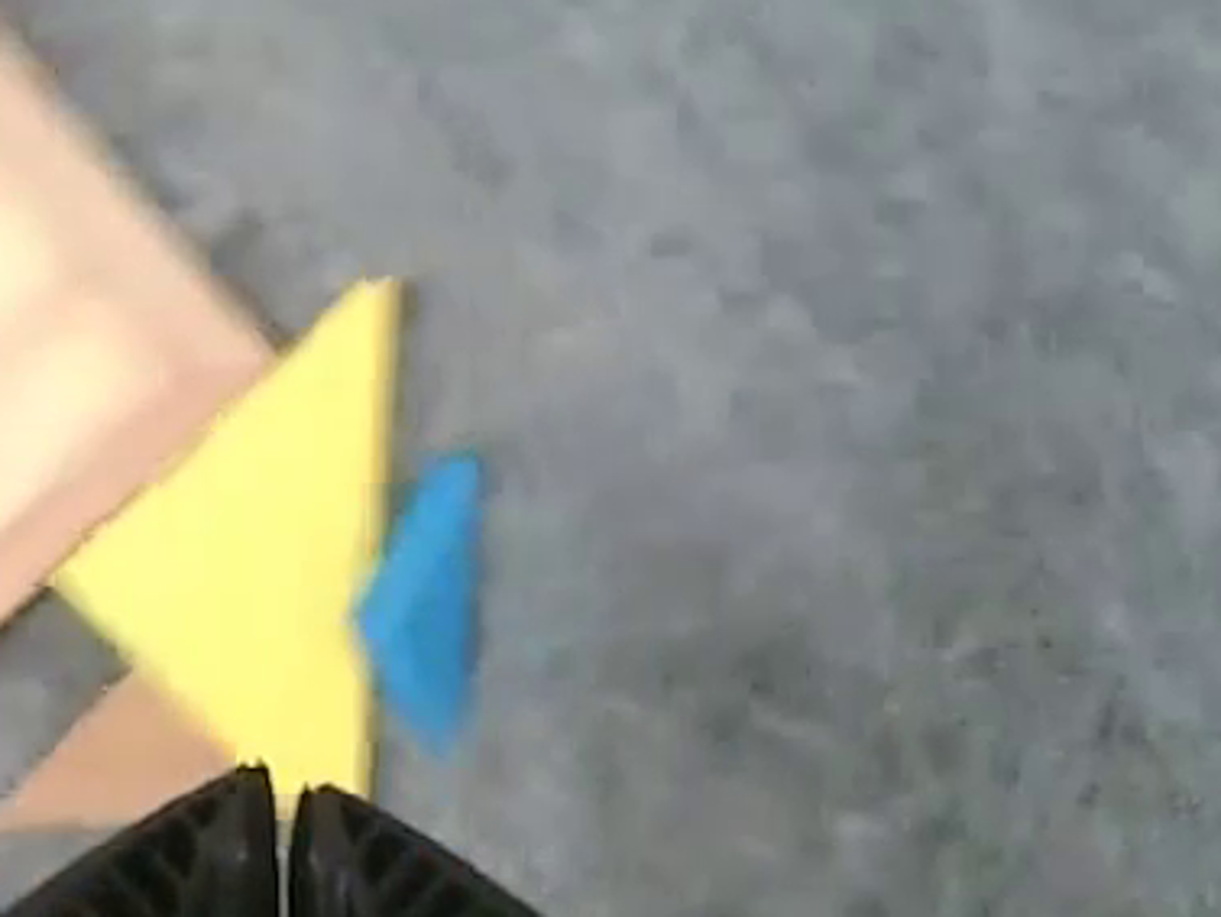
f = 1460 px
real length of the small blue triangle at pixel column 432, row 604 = 4.5 centimetres
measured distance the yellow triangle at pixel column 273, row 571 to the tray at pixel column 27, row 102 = 7.9 centimetres
